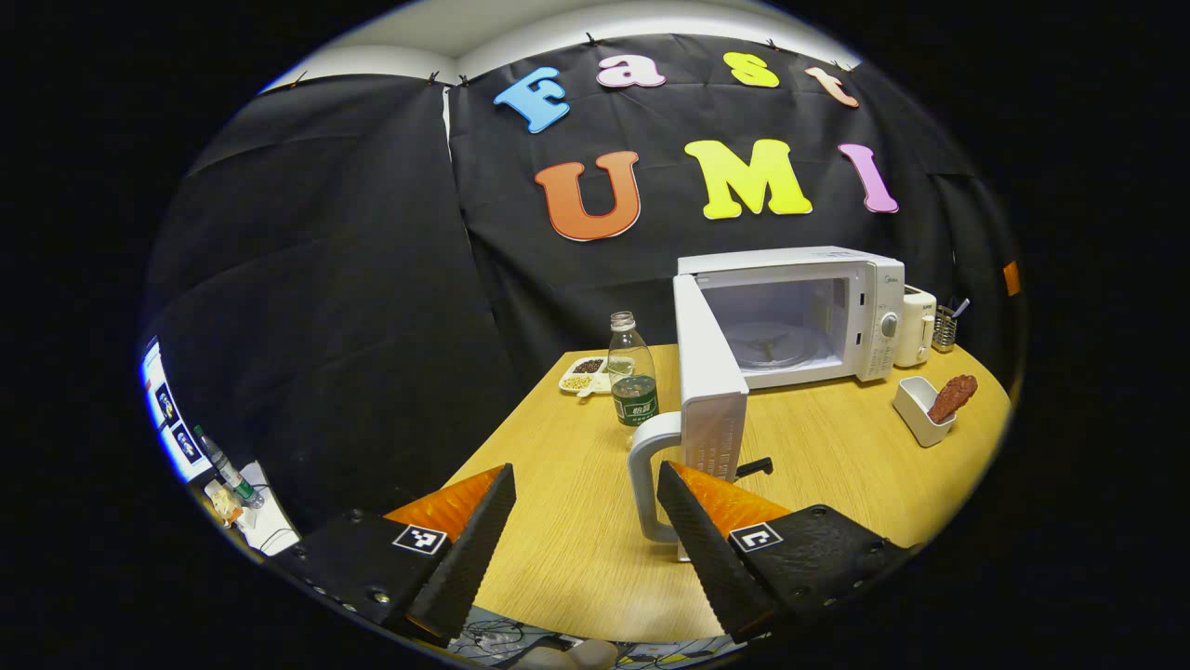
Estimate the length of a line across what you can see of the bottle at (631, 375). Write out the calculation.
Real size ≈ 5.6 cm
Opposite edges: (609, 380), (654, 371)
Size in the image = √((654 − 609)² + (380 − 371)²) = 46 px
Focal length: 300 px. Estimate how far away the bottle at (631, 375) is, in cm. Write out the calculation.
Distance = focal length × real size / size in the image = 300 × 5.6 / 46 = 36.5 cm
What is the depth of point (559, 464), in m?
0.386
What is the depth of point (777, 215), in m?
0.635
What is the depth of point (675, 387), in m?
0.536
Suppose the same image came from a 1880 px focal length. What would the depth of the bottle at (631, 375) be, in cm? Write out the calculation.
Distance = focal length × real size / size in the image = 1880 × 5.6 / 46 = 228.9 cm
